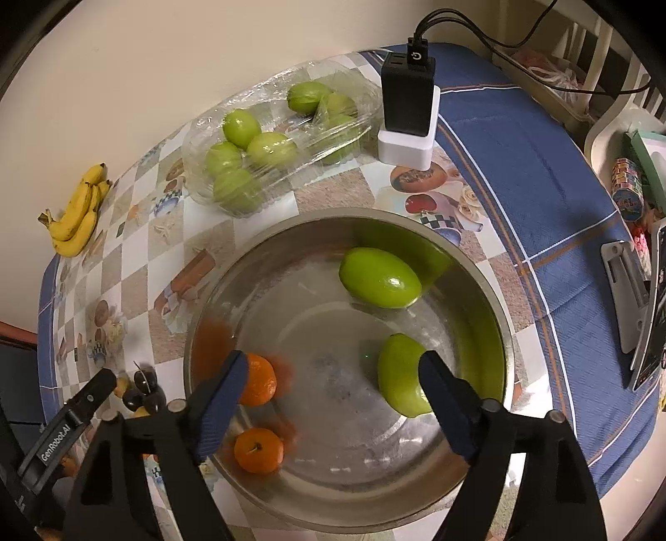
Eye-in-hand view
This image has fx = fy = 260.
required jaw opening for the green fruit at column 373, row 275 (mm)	35
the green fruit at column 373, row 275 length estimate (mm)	56
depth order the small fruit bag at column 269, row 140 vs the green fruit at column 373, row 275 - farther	small fruit bag
